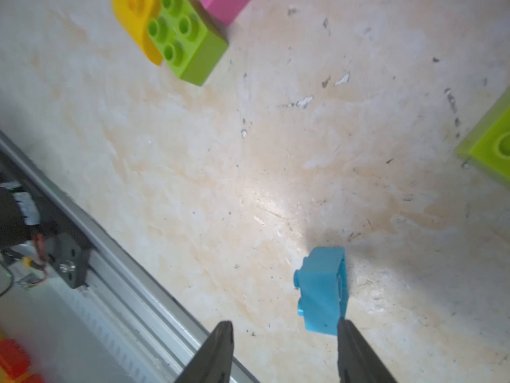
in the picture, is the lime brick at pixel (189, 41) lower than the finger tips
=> No.
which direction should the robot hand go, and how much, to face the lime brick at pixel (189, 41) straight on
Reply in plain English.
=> You'd go 5.5 cm to the left and 10.9 cm up.
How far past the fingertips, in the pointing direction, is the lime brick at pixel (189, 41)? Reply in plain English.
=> 8.1 cm from the fingertips.
